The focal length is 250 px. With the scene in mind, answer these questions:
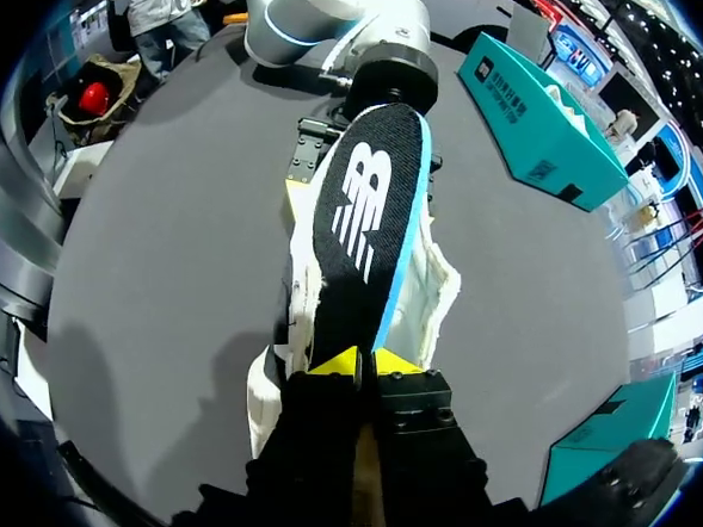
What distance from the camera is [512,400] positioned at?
19.8cm

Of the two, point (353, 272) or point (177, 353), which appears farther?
point (177, 353)

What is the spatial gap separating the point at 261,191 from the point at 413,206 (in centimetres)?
17.5

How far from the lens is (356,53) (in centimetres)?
19.9

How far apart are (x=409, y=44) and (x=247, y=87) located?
240 mm

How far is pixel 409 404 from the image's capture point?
76 mm

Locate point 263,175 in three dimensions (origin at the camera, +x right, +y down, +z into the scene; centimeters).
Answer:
(-9.0, -8.8, 23.4)

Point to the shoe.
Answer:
(426, 297)

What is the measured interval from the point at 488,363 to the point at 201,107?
1.541ft

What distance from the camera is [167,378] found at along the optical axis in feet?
0.492

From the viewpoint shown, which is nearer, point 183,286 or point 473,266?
point 183,286

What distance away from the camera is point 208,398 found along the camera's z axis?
0.154m

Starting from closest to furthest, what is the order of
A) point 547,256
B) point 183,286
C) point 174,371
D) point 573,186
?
point 174,371, point 183,286, point 547,256, point 573,186

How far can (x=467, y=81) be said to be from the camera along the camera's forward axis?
1.376 feet

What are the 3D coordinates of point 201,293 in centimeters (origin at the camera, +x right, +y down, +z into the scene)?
(-12.5, 2.6, 18.2)

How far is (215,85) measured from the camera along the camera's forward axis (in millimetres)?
279

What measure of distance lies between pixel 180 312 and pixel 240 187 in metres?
0.130

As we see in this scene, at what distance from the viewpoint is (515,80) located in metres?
0.279
